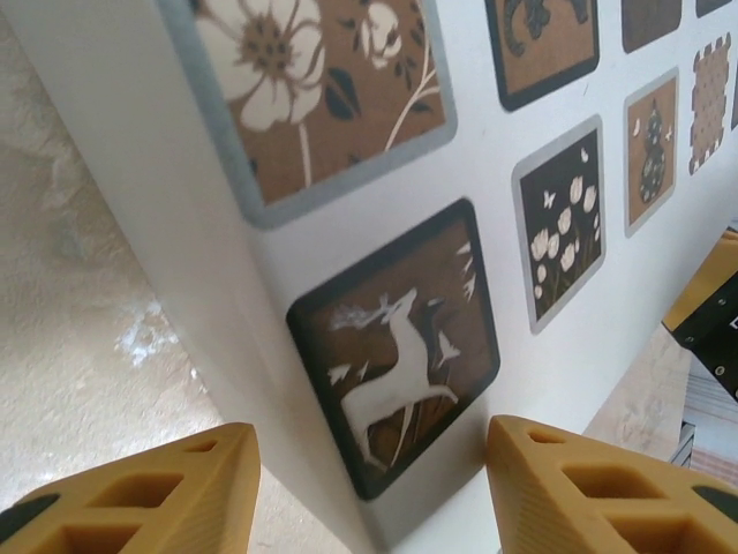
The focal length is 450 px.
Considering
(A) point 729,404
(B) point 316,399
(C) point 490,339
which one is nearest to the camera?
(B) point 316,399

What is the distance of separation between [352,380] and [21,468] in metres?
0.10

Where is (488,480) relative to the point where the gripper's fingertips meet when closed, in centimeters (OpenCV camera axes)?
(2.5, 0.9, 0.1)

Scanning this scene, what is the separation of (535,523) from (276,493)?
0.12m

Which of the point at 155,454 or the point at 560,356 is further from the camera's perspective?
the point at 560,356

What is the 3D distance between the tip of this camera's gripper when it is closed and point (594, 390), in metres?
0.07

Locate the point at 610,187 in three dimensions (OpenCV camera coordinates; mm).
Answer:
(60, -21, 109)

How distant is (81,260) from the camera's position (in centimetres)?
11.2

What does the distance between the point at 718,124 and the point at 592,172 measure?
0.323 feet

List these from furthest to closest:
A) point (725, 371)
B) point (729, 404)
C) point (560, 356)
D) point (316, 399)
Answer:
1. point (729, 404)
2. point (725, 371)
3. point (560, 356)
4. point (316, 399)

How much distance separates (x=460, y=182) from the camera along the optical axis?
0.07 m

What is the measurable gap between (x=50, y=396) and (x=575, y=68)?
144 mm

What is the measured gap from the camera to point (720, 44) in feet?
0.47

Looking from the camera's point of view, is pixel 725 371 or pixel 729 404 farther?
pixel 729 404

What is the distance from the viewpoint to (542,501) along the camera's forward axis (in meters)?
0.07

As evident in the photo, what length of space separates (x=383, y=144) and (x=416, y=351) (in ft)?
0.10

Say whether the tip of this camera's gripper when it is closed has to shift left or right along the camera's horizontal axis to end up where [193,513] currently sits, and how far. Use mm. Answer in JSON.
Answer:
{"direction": "left", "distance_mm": 25}

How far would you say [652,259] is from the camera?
0.14 meters

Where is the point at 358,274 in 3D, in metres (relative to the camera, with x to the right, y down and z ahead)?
(-0.001, 0.000, 0.061)

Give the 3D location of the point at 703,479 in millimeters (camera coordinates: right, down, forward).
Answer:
(49, 30, 65)

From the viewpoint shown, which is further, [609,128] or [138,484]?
[609,128]

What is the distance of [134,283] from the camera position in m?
0.12

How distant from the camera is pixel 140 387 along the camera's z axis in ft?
0.41

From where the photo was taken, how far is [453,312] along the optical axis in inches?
2.99

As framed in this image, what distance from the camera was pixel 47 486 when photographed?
67 mm

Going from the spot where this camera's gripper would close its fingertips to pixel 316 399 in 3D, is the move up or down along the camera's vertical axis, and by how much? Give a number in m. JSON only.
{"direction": "up", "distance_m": 0.017}
